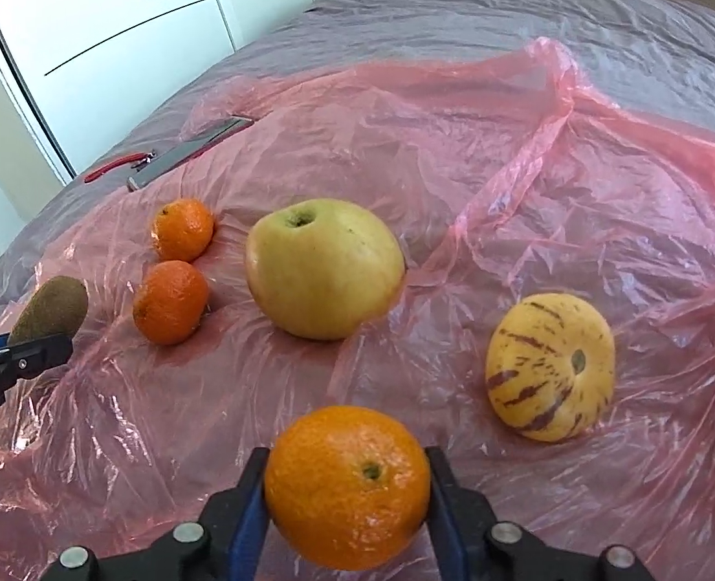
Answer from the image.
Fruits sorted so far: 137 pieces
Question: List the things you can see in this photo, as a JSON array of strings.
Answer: ["orange citrus fruit held in the gripper", "two small orange citrus fruits", "yellow-green apple", "yellow fruit with dark purple stripes", "fuzzy brown fruit", "second dark gripper at the left edge", "pink translucent plastic sheet", "grey fabric", "flat grey object", "red-handled tool", "white panels"]

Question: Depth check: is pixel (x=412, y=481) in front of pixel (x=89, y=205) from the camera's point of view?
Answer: yes

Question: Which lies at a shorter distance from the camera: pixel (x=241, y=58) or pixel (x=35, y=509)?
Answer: pixel (x=35, y=509)

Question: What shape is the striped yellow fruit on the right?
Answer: It is a rounded, slightly oval shape.

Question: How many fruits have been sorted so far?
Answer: 137 pieces

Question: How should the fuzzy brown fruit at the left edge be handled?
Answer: Hold it gently with light, even pressure so that it doesn't get bruised or squashed.

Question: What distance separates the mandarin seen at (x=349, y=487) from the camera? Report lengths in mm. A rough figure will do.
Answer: 86

